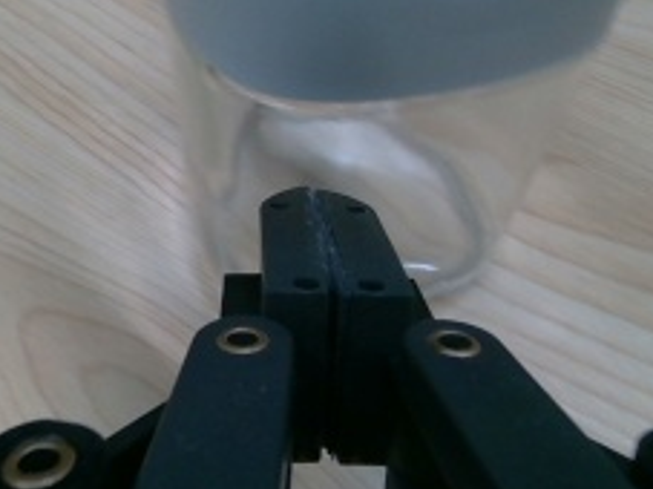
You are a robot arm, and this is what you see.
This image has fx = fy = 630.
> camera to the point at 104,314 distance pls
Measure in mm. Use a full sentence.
The camera is separated from the point at 104,314 by 144 mm.
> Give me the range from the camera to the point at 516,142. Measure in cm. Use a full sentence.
In this image, the depth of the point at 516,142 is roughly 19.1 cm.
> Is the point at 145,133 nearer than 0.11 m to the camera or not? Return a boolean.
False
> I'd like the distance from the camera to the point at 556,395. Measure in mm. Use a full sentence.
Measured from the camera, the point at 556,395 is 145 mm away.
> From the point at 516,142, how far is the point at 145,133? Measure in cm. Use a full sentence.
The direct distance between the point at 516,142 and the point at 145,133 works out to 11.0 cm.
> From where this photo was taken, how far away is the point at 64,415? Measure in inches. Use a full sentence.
Looking through the camera, the point at 64,415 is about 5.1 in away.
